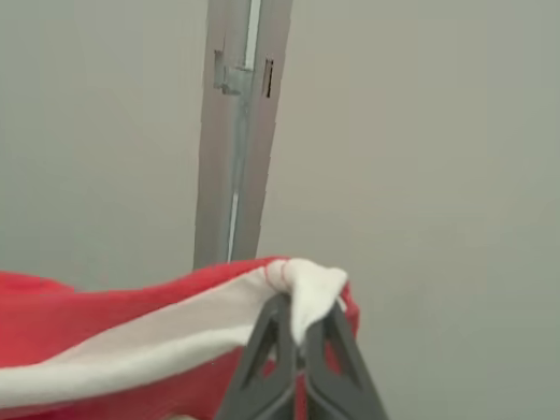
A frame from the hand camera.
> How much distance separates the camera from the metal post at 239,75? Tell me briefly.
Roughly 51.0 centimeters.
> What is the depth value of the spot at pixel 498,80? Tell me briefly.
Close to 45.8 centimeters.
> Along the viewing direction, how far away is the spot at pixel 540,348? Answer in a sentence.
I'd say 51.0 centimeters.
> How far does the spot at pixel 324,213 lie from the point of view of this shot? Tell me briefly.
Depth: 53.2 centimeters.
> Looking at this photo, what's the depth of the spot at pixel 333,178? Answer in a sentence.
It's about 51.8 centimeters away.
